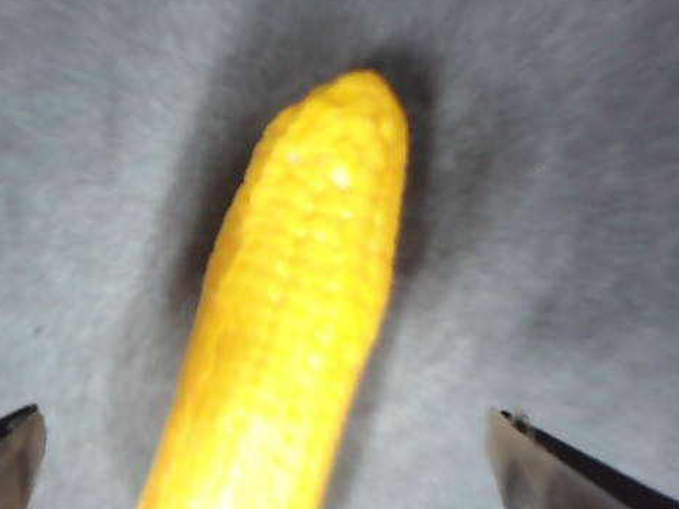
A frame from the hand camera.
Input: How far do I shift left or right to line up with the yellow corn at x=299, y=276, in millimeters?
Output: right 4
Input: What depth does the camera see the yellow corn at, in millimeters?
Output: 128
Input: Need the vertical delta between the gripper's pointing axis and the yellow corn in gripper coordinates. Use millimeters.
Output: up 31
